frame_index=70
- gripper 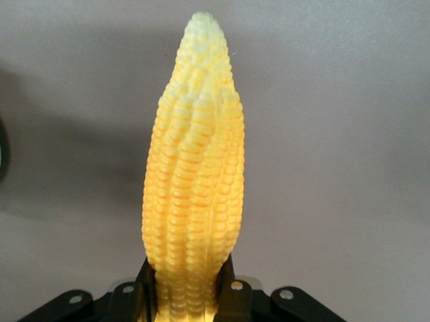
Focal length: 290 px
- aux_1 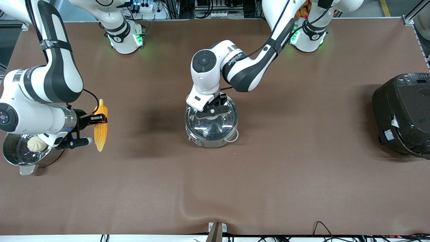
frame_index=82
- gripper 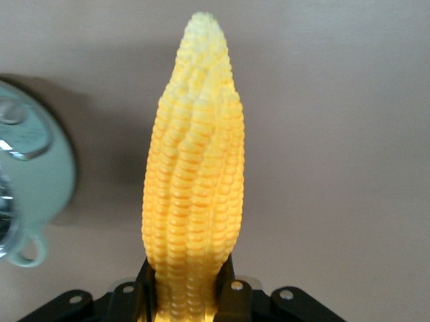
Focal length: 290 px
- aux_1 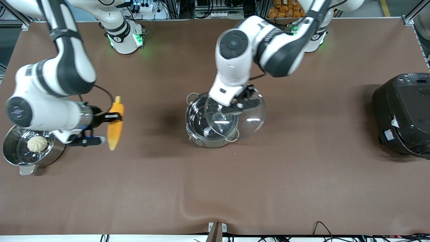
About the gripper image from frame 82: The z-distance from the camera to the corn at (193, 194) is 11.5 centimetres.
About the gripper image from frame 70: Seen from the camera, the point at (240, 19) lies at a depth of 30.7 centimetres.
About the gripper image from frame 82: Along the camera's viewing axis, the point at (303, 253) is 46.0 centimetres out.
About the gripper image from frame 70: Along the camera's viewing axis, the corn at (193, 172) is 11.2 centimetres out.
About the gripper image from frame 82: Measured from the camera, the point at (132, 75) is 37.9 centimetres away.
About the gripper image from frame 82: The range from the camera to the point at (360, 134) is 36.9 centimetres.
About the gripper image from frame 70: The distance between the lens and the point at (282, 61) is 31.8 centimetres.
